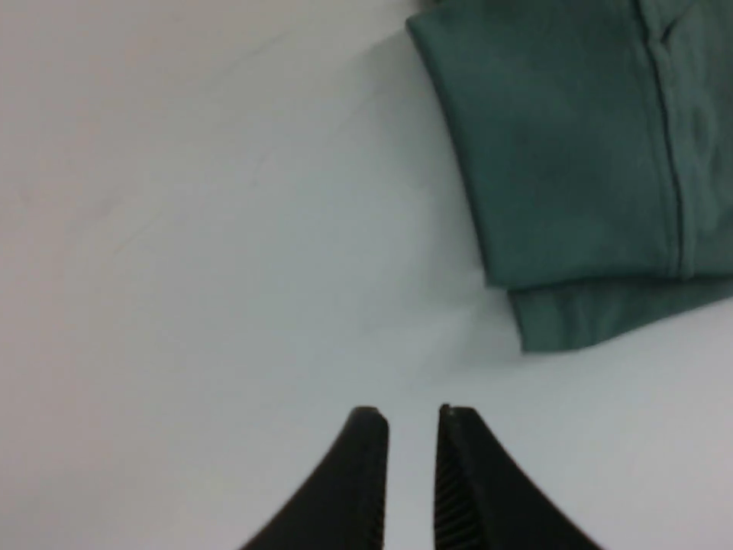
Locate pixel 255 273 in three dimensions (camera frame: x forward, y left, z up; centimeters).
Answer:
(22.2, 3.5, 0.0)

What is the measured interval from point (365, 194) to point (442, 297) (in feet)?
0.131

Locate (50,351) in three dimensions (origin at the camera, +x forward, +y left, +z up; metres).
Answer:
(0.238, 0.106, -0.026)

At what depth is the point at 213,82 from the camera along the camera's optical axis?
0.703ft

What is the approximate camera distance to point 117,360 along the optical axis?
23.5 centimetres

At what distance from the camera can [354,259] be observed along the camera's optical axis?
0.216 m

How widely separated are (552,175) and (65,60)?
15.3 cm

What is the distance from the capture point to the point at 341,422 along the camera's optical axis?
0.228m

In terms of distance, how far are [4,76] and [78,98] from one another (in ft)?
0.083

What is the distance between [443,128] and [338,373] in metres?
0.085

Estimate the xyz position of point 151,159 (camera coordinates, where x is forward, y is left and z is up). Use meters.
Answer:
(0.221, 0.067, 0.036)

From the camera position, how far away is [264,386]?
22.9 cm

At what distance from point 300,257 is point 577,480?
11.4cm

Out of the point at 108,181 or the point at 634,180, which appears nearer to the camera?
the point at 634,180

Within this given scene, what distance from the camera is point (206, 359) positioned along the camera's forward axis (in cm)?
23.0

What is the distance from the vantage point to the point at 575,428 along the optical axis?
21.6 centimetres

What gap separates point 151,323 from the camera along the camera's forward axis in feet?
0.757

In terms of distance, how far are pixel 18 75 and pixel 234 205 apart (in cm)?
7.9

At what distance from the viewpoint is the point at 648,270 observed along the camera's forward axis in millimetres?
198

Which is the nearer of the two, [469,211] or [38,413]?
[469,211]
